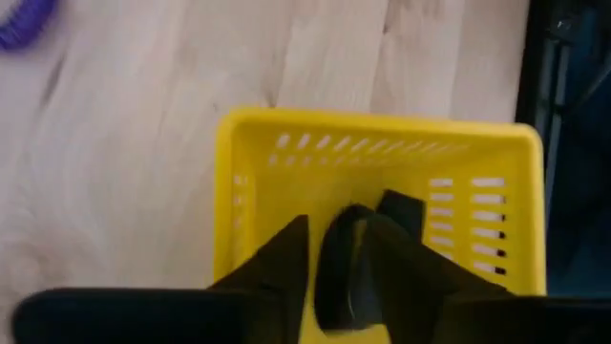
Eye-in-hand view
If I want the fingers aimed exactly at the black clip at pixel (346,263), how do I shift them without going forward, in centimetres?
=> right by 0.5 / down by 1.8
